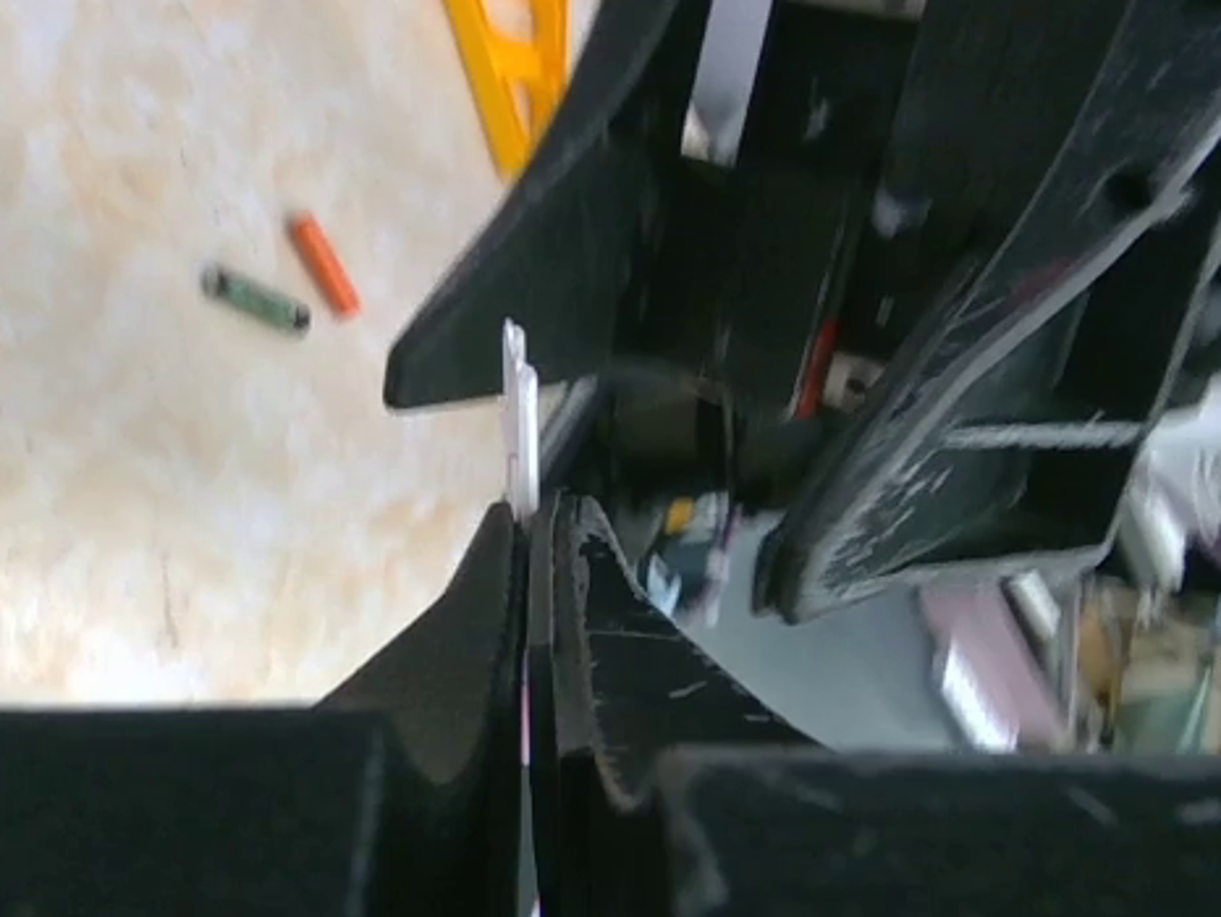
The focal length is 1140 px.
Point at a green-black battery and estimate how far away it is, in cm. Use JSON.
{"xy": [231, 286], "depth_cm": 41.7}
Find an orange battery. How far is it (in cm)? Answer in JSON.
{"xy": [310, 239], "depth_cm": 44.9}
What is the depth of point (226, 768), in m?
0.04
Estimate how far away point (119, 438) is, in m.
0.38
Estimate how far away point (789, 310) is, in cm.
23.1
